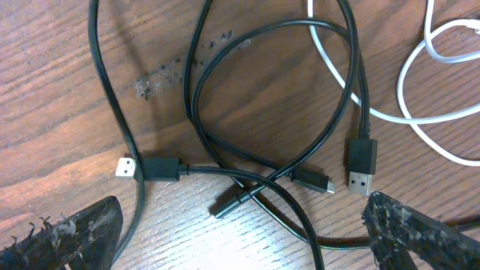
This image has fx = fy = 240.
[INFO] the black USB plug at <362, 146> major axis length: 3 cm.
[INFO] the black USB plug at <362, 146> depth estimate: 14 cm.
